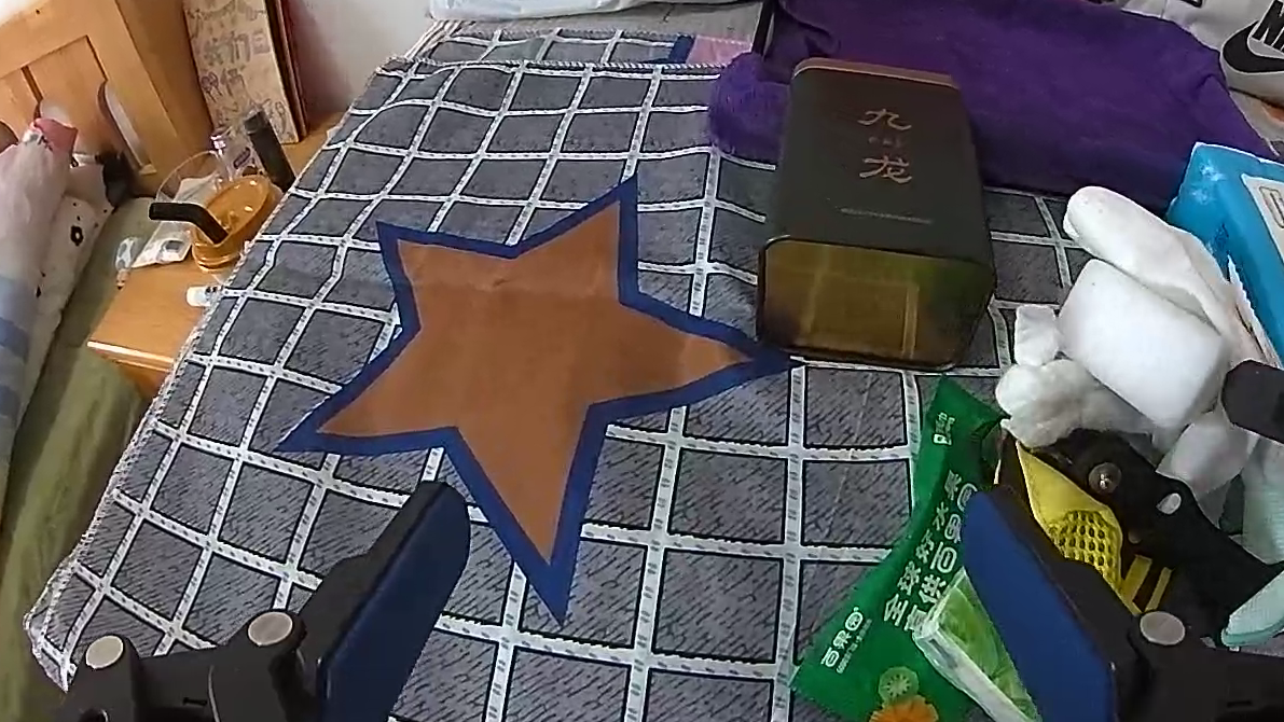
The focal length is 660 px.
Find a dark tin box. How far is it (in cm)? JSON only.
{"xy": [878, 263], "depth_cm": 21.1}
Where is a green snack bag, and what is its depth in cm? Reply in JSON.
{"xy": [866, 671], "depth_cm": 17.1}
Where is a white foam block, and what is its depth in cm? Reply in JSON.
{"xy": [1142, 345], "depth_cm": 15.6}
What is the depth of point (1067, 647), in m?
0.070
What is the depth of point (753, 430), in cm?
23.5
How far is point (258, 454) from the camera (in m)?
0.213
